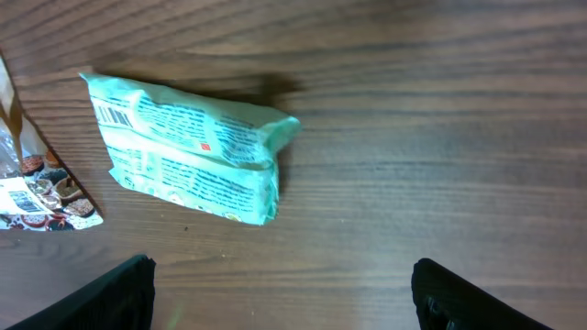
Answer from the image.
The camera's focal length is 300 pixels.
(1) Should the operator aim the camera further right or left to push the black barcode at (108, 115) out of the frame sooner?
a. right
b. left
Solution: a
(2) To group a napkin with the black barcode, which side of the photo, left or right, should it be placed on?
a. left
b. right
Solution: a
